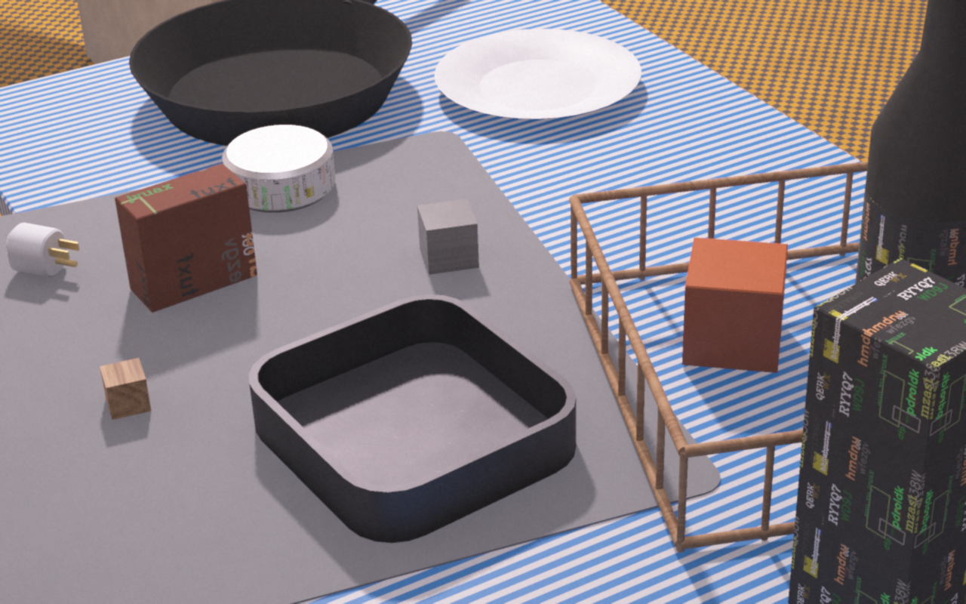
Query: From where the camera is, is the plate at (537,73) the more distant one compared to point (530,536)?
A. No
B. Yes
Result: B
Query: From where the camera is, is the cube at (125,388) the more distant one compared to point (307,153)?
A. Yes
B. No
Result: B
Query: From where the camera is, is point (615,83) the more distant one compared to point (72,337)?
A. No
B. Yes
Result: B
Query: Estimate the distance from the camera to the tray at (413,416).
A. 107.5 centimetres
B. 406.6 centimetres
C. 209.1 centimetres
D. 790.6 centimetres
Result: A
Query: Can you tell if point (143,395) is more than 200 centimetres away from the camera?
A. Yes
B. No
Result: B
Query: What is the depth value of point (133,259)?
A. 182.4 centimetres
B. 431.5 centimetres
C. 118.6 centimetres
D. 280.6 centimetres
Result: C
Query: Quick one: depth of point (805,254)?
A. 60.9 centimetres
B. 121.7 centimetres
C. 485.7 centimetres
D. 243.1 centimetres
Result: B
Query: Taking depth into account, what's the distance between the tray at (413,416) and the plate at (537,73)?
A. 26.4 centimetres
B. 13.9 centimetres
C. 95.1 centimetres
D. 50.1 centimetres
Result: D
